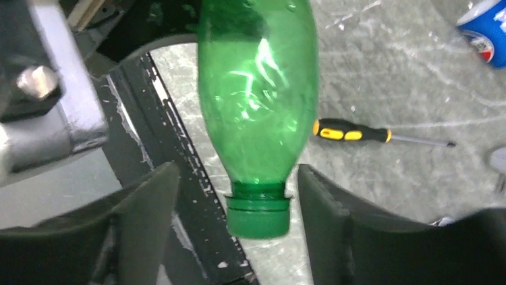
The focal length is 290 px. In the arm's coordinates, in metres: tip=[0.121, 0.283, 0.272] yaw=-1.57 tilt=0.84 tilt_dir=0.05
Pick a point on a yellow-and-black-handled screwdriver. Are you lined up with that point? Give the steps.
Yellow-and-black-handled screwdriver: at (333, 130)
Going straight down, the gripper lands at: (237, 169)
Offset right in the picture ≈ 0.102 m
Offset up in the picture ≈ 0.014 m
Picture right, in the arm's axes = (cos(yaw), sin(yaw)) = (cos(-1.57), sin(-1.57)) = (0.001, -1.000)
Picture up, in the arm's axes = (-sin(yaw), cos(yaw)) = (1.000, 0.001)
Move = offset right · picture right + offset up · picture up = 0.102 · (0.001, -1.000) + 0.014 · (1.000, 0.001) = (0.014, -0.102) m
Goal = tip + move = (0.121, 0.283) + (0.014, -0.102) = (0.135, 0.181) m
Distance to move = √(0.014² + (-0.102)²) = 0.103 m
Lined up (within 0.02 m)? 0.103 ≥ 0.02, so no
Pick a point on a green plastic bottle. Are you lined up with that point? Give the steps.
Green plastic bottle: at (258, 63)
Going straight down, the gripper lands at: (237, 169)
Offset right in the picture ≈ 0.011 m
Offset up in the picture ≈ 0.048 m
Picture right, in the arm's axes = (cos(yaw), sin(yaw)) = (cos(-1.57), sin(-1.57)) = (0.001, -1.000)
Picture up, in the arm's axes = (-sin(yaw), cos(yaw)) = (1.000, 0.001)
Move = offset right · picture right + offset up · picture up = 0.011 · (0.001, -1.000) + 0.048 · (1.000, 0.001) = (0.048, -0.011) m
Goal = tip + move = (0.121, 0.283) + (0.048, -0.011) = (0.169, 0.272) m
Distance to move = √(0.048² + (-0.011)²) = 0.049 m
Lined up (within 0.02 m)? 0.049 ≥ 0.02, so no
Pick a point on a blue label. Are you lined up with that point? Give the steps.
Blue label: at (494, 32)
Going straight down, the gripper lands at: (237, 169)
Offset right in the picture ≈ 0.290 m
Offset up in the picture ≈ 0.133 m
Picture right, in the arm's axes = (cos(yaw), sin(yaw)) = (cos(-1.57), sin(-1.57)) = (0.001, -1.000)
Picture up, in the arm's axes = (-sin(yaw), cos(yaw)) = (1.000, 0.001)
Move = offset right · picture right + offset up · picture up = 0.290 · (0.001, -1.000) + 0.133 · (1.000, 0.001) = (0.133, -0.290) m
Goal = tip + move = (0.121, 0.283) + (0.133, -0.290) = (0.254, -0.007) m
Distance to move = √(0.133² + (-0.290)²) = 0.319 m
Lined up (within 0.02 m)? 0.319 ≥ 0.02, so no
